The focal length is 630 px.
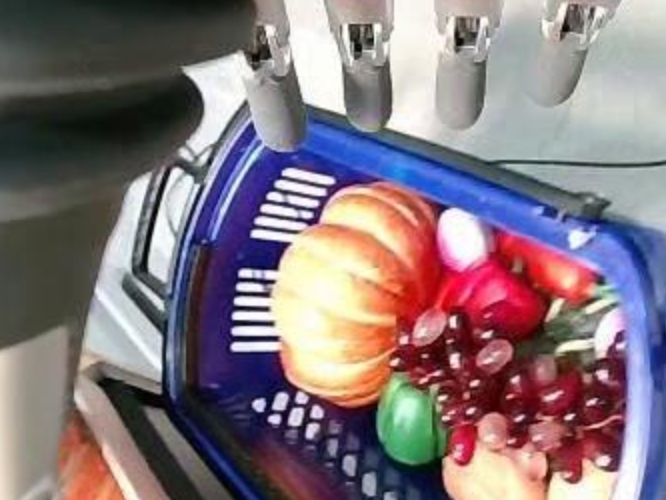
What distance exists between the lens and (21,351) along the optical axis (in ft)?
0.198

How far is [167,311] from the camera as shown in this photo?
65.6cm

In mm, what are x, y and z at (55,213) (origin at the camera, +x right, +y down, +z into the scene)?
(-23, -3, 57)

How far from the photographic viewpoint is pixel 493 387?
473 mm

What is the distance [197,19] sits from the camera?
59 mm

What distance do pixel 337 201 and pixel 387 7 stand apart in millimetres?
478

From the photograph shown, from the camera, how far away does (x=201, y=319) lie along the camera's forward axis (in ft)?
2.187

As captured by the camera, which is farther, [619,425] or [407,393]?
[407,393]

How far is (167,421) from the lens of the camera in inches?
24.32

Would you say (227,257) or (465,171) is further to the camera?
(227,257)

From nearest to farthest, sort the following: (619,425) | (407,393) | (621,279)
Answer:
(621,279) → (619,425) → (407,393)

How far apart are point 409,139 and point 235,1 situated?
387mm

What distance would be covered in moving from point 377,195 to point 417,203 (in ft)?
0.136

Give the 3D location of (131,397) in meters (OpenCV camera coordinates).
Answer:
(-0.190, 0.141, 0.633)

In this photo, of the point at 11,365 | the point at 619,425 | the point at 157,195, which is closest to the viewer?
the point at 11,365

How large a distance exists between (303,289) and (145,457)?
18.9 centimetres

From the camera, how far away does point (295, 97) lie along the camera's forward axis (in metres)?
0.155

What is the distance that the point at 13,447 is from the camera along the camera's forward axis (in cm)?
6.5

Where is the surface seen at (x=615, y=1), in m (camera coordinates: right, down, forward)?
(0.061, -0.054, 0.133)

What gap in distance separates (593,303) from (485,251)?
0.359 feet

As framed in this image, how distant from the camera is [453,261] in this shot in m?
0.595

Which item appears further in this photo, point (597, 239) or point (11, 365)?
point (597, 239)

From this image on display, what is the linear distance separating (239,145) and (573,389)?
0.378 m
